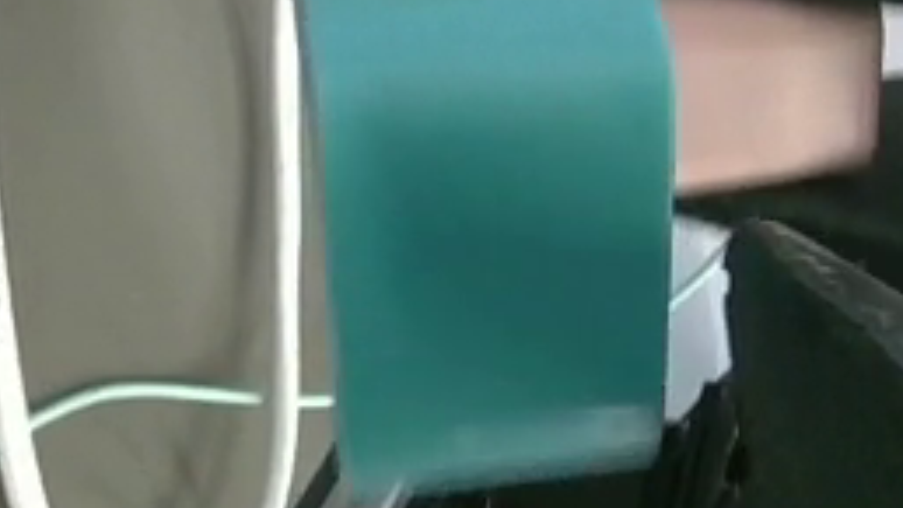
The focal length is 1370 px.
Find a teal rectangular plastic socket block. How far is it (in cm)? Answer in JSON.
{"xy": [484, 43], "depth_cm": 11.5}
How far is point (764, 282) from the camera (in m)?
0.135
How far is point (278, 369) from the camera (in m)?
0.356
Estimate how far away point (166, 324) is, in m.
0.323
